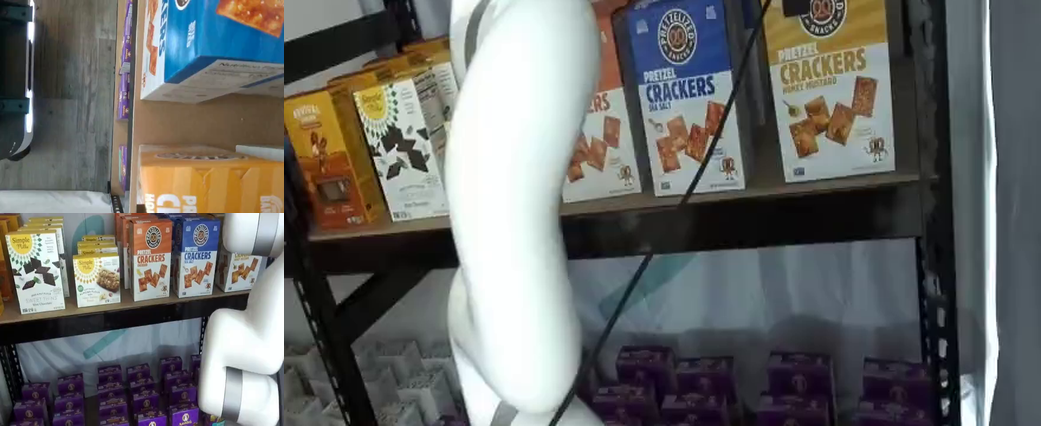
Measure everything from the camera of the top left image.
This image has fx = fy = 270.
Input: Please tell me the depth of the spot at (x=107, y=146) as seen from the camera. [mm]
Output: 1046 millimeters
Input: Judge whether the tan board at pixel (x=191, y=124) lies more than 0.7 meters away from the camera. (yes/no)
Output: no
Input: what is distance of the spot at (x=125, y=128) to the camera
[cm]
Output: 99.5 centimeters
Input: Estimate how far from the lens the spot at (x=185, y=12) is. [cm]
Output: 16.8 centimeters
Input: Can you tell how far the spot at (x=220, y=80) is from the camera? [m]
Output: 0.191 meters
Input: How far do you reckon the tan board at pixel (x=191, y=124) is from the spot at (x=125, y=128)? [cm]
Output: 66.1 centimeters
